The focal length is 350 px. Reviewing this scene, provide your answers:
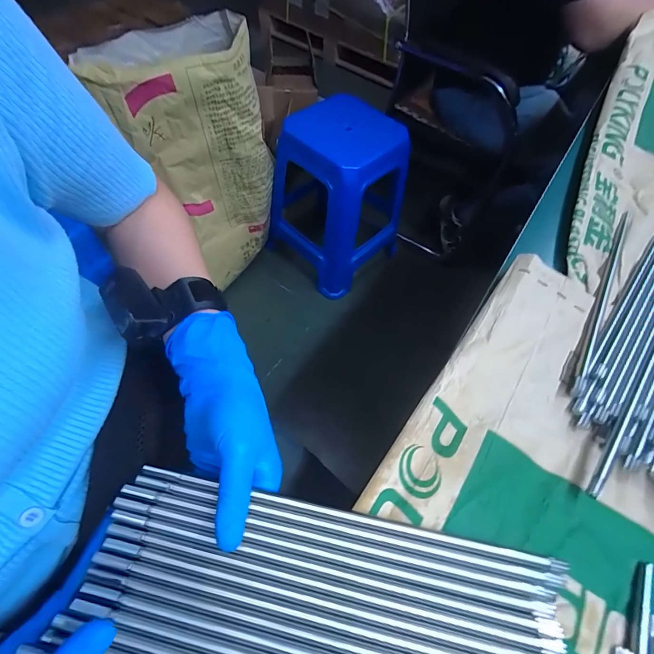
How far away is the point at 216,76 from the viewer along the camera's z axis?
0.778m

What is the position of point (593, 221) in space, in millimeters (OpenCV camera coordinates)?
(300, -119, 396)

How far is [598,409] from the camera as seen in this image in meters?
0.278

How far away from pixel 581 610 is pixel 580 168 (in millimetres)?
473

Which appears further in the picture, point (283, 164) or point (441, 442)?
point (283, 164)

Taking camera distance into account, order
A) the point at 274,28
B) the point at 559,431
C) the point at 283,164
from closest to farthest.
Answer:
the point at 559,431 → the point at 283,164 → the point at 274,28

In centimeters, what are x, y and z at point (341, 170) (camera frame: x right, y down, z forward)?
(3.7, -41.5, 93.3)

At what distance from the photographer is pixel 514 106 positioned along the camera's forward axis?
0.921 metres

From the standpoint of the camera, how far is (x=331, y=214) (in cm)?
106.9

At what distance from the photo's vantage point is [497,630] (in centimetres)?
20.5

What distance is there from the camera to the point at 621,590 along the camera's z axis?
226 millimetres

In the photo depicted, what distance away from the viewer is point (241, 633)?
203 mm

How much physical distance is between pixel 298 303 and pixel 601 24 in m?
0.991

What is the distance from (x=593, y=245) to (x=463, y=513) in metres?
0.328

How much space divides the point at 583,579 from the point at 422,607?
0.358 ft

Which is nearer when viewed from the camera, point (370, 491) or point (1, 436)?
point (1, 436)

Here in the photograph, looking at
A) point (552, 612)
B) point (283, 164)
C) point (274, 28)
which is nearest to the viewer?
point (552, 612)

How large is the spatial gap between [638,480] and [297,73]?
1759mm

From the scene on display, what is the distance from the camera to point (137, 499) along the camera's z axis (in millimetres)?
237

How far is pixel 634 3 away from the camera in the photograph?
2.162 ft

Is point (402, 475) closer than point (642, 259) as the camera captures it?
Yes

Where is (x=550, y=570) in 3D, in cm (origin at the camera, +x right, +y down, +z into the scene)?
(14.3, 15.5, 22.4)

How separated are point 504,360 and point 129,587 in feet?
1.025
